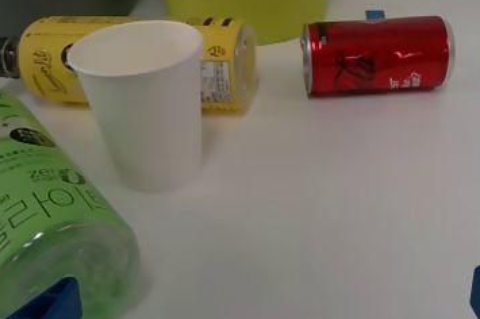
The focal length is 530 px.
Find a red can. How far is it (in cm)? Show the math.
Location: (376, 57)
Edge pixels: (303, 61), (452, 51)
Apparent size = sqrt((452 - 303)^2 + (61 - 51)^2) = 149 px
Physical size: about 10.6 cm
Distance = focal length * physical size / apparent size = 530 * 10.6 / 149 = 37.7 cm
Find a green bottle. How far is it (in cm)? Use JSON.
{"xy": [29, 207], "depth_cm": 20.2}
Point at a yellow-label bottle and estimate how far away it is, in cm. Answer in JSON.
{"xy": [56, 57], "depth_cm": 36.8}
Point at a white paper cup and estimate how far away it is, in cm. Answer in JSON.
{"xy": [141, 103], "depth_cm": 26.7}
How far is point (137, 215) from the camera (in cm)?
29.3
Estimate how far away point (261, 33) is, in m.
0.482
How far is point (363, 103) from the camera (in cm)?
38.8
